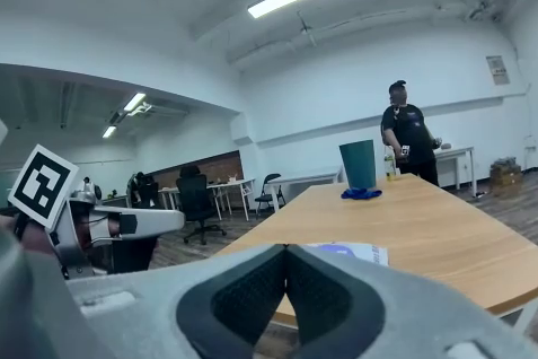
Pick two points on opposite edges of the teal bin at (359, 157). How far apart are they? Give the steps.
True size ≈ 17.2 cm
Edges: (345, 168), (374, 163)
Apparent size = √((374 - 345)² + (168 - 163)²) = 29 px
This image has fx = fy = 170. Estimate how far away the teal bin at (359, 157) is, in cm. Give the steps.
Depth = focal length × true size / apparent size = 170 × 17.2 / 29 = 100.8 cm
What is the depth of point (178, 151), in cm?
407.9
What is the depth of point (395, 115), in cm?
165.3
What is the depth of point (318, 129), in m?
2.980
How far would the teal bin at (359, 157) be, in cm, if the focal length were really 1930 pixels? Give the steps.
Depth = focal length × true size / apparent size = 1930 × 17.2 / 29 = 1144.7 cm
